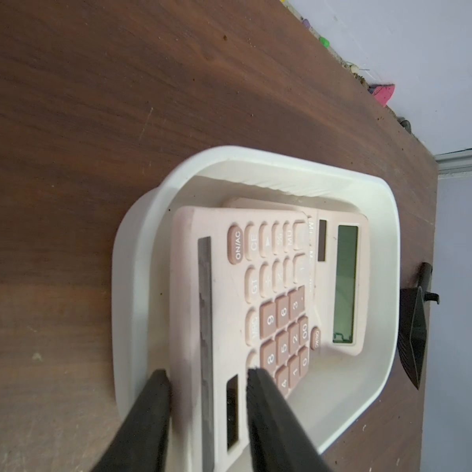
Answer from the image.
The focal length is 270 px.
How far off are the gripper fingertips from the black slotted scoop in centimeters? 43.6cm
Quick check: fingertips to the white storage box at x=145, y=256, along the approach axis, how far in centimeters? 1.6cm
Which way is the white storage box from the fingertips, left or right, and how far in centimeters? 2.0cm left
